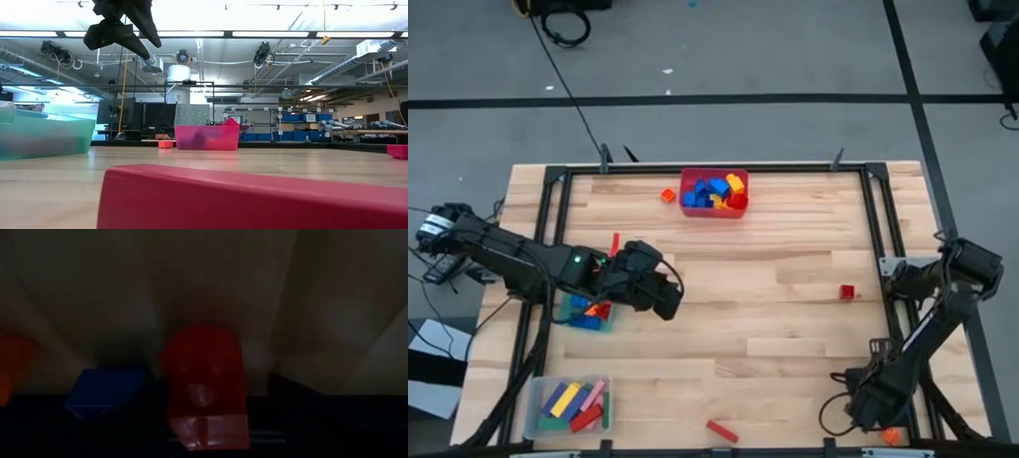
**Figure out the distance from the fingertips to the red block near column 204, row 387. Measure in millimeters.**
39 mm

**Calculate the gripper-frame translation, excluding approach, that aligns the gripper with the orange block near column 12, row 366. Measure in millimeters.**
left by 91 mm / up by 17 mm

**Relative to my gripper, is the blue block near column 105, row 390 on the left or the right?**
left

